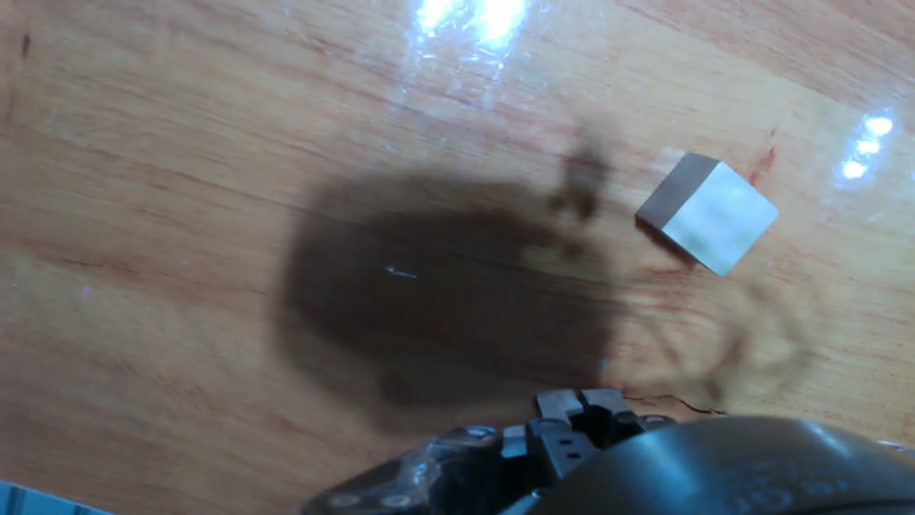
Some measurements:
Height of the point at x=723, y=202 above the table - 49mm
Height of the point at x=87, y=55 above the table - 0mm
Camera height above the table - 405mm
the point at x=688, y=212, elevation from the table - 49mm
